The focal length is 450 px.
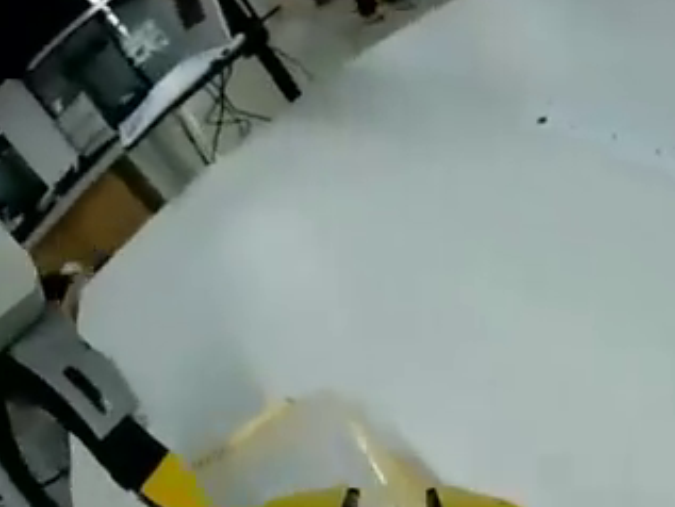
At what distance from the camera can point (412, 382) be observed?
25.8 centimetres

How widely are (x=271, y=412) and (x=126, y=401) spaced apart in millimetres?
157

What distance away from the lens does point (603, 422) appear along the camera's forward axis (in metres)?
0.180

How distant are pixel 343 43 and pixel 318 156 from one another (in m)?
4.586

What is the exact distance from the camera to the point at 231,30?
2.346ft

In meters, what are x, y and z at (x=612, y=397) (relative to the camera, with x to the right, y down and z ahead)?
(0.135, 0.070, 0.186)

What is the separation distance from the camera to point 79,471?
0.368 meters

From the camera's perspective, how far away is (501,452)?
199 mm

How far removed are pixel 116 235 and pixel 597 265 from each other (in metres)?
2.044

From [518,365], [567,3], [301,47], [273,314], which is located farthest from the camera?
[301,47]

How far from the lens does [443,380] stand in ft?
0.812

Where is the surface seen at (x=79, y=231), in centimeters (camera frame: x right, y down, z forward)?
(-118.7, -12.3, 183.7)

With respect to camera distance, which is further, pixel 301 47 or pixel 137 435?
pixel 301 47

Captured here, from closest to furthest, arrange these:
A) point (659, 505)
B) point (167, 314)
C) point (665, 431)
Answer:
point (659, 505)
point (665, 431)
point (167, 314)

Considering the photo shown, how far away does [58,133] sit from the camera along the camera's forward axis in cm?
384.8

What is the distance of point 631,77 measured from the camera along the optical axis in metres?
0.352

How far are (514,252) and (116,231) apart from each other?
1976 mm

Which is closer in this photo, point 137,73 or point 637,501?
point 637,501

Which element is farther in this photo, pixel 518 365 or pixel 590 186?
pixel 590 186

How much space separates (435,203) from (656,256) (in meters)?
0.184

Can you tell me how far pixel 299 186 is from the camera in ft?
1.685

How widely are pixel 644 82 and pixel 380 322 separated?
1.119 ft

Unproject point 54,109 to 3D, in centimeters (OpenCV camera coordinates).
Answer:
(-326.8, -169.0, 426.0)
